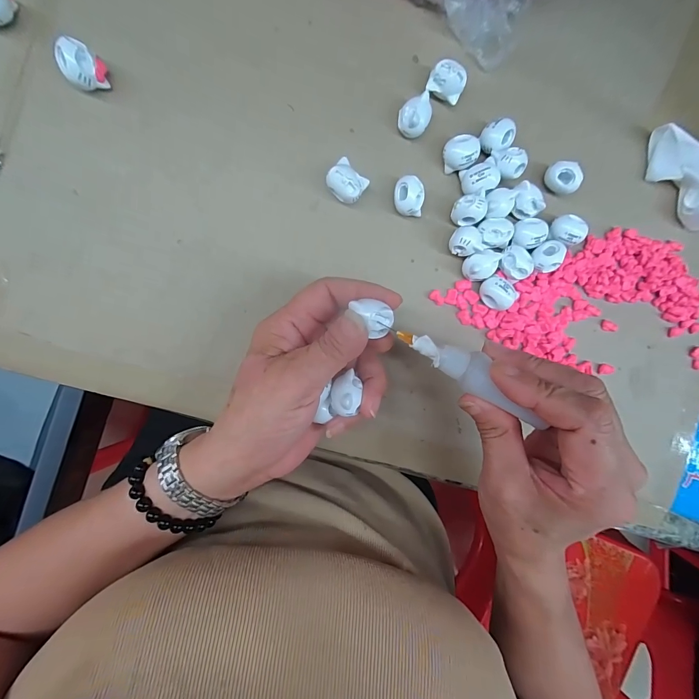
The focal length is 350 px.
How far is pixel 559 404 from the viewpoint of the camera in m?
0.156

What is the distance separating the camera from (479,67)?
10.42 inches

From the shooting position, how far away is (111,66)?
0.226m

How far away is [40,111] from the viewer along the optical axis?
22.0cm

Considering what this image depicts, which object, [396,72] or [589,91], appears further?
[589,91]

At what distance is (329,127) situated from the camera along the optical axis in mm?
249

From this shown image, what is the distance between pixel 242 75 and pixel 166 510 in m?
0.286

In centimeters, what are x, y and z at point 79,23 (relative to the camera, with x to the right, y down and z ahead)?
(-17.2, -20.8, 22.4)

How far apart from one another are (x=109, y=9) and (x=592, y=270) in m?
0.384

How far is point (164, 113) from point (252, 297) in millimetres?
133

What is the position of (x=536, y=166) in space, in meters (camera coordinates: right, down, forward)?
(0.145, -0.143, 0.273)

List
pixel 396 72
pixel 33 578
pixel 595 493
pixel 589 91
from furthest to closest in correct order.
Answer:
pixel 589 91 → pixel 396 72 → pixel 33 578 → pixel 595 493

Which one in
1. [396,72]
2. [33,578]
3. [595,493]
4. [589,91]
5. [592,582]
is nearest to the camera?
[595,493]

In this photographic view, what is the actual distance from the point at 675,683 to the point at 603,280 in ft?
3.045

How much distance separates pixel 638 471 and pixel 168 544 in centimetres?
27.4

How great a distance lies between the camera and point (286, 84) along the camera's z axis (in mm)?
243

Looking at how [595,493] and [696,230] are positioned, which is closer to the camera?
[595,493]

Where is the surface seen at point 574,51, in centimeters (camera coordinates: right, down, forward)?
(18.0, -23.9, 28.1)

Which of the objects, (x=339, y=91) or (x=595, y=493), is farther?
(x=339, y=91)

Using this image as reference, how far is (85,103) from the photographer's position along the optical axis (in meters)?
0.225

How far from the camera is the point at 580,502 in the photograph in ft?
0.522

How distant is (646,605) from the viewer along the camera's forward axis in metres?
0.602

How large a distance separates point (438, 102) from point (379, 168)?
6.6 cm
